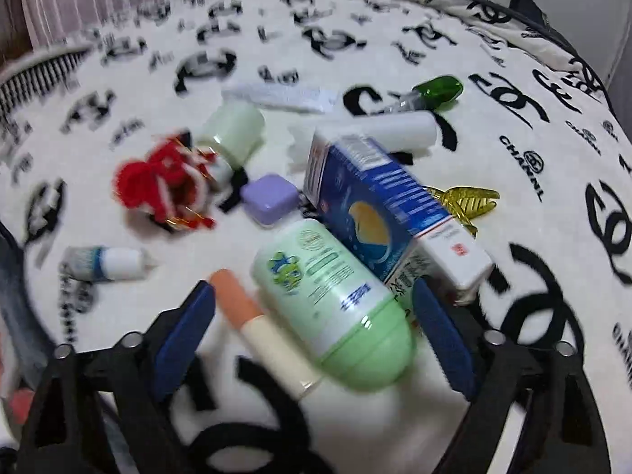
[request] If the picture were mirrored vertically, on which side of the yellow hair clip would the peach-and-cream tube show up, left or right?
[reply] Left
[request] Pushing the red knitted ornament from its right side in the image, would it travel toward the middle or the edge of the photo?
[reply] The edge
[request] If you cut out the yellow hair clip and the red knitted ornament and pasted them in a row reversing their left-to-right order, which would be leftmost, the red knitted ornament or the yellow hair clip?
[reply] The yellow hair clip
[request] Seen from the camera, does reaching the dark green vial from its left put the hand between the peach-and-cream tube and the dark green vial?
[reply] Yes
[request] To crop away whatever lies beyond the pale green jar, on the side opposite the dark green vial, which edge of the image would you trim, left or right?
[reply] Left
